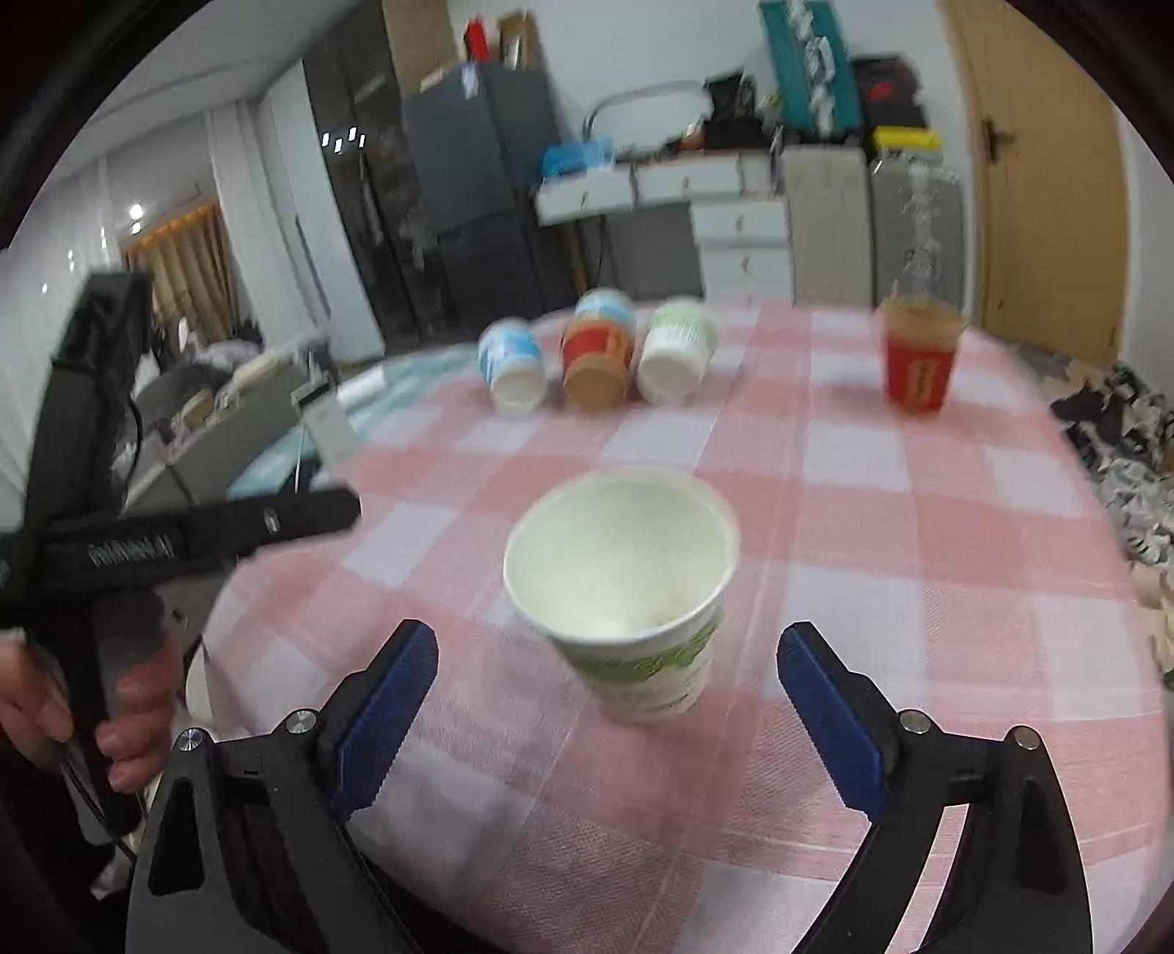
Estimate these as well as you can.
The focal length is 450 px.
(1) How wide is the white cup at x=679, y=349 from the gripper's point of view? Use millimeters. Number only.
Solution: 59
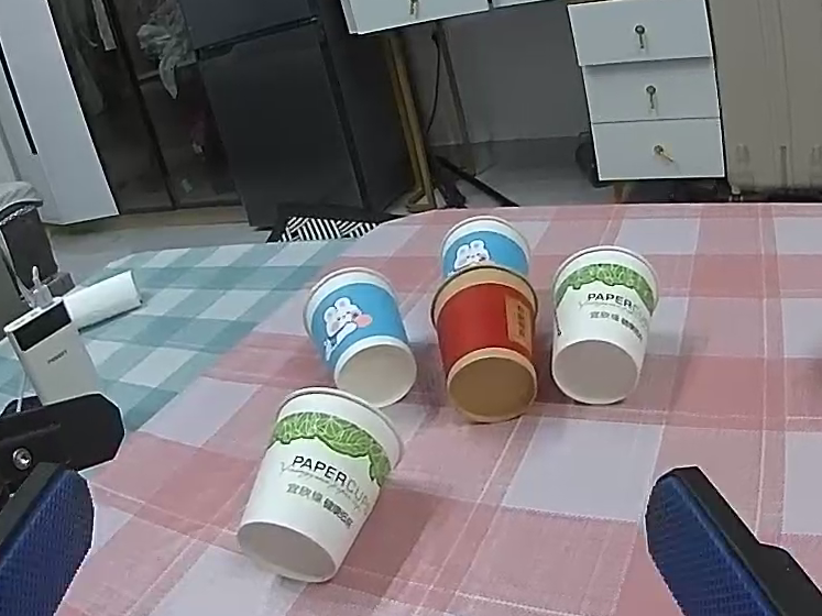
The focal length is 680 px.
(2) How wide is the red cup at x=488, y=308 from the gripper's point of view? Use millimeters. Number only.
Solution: 60
